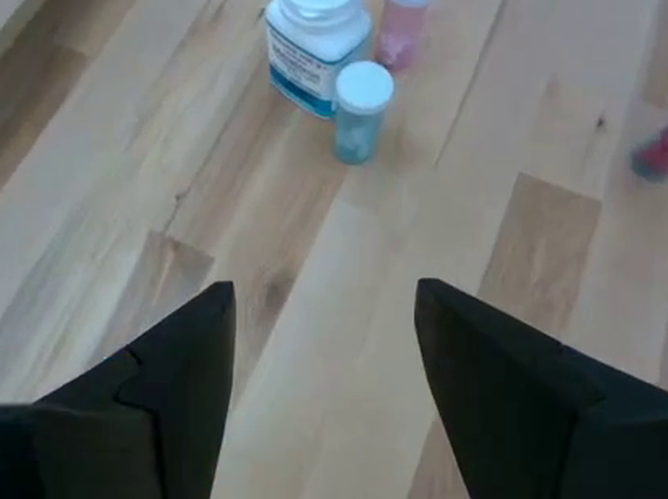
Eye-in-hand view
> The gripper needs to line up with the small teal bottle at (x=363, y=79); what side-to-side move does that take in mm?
right: 30
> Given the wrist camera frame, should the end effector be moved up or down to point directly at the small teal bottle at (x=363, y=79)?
up
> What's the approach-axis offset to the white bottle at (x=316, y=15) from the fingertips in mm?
155
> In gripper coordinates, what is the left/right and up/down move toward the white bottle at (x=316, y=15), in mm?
right: 7; up: 59
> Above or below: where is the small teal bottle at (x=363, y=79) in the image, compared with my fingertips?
above
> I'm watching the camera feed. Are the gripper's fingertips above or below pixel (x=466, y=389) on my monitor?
above
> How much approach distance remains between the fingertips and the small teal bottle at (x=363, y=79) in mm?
155
